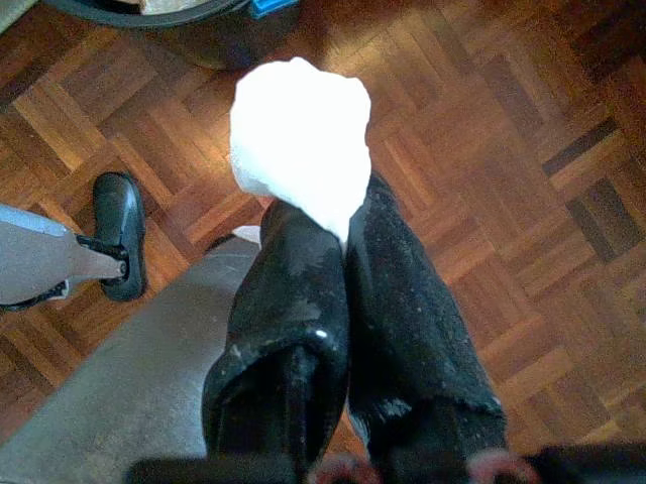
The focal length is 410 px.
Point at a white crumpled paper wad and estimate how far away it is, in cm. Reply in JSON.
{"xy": [300, 136], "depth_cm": 6.6}
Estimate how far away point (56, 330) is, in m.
0.701
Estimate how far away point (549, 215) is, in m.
0.674
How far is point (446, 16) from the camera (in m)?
0.612
